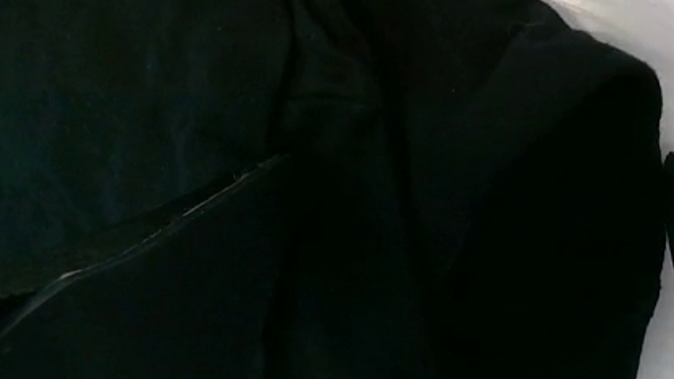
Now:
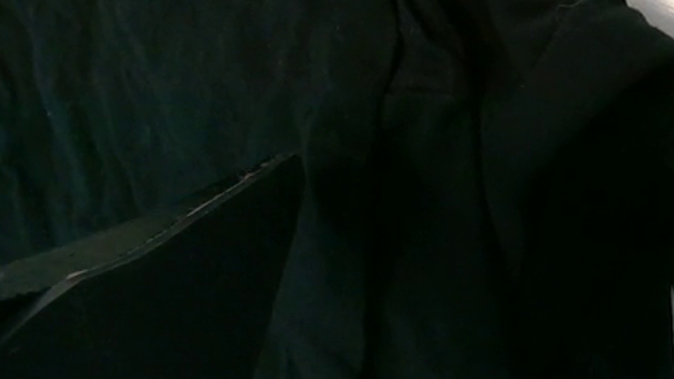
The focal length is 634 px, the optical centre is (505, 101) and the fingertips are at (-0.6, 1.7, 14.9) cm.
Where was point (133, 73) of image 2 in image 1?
out of view
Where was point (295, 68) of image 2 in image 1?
[169, 73]
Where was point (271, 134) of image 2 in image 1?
[140, 146]
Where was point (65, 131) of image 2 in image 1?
out of view
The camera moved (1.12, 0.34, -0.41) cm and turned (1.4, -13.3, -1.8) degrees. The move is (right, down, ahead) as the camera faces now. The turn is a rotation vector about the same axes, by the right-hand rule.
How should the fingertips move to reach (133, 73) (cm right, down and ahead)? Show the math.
Same point in image 1: out of view, so can't triangulate
Depth ~ 18.0 cm
Right of the camera = (x - centre x) * depth / focal length = (133 - 505) * 18.0 / 634 = -10.6 cm
Down from the camera = (y - centre y) * depth / focal length = (73 - 101) * 18.0 / 634 = -0.8 cm
From the fingertips = (right, down, depth) - fingertips = (-10.6, -0.8, 18.0) - (-0.6, 1.7, 14.9) = (-10.0, -2.5, 3.1) cm
Would the fingertips close on that exact spot? no
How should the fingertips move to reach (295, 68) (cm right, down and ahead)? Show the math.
Same point in image 1: (169, 73)
Lens distortion: small
Without the rotation = (169, 73) rotated by (-1.4, 13.3, 1.8) degrees = (340, 83)
Parallax in x = 340 - 295 = 45 px
Pixels from centre = 340 - 505 = -165 px
Depth = (focal length * move right - pixels from centre * move ahead) / parallax = (634 * 1.12 - (-165) * (-0.41)) / 45 = (710.08 - 67.65) / 45 = 642.43 / 45 = 14.3 cm
Right of the camera = (x - centre x) * depth / focal length = (295 - 505) * 14.3 / 634 = -4.7 cm
Down from the camera = (y - centre y) * depth / focal length = (68 - 101) * 14.3 / 634 = -0.7 cm
From the fingertips = (right, down, depth) - fingertips = (-4.7, -0.7, 14.3) - (-0.6, 1.7, 14.9) = (-4.1, -2.4, -0.6) cm
Would the fingertips close on that exact spot? no
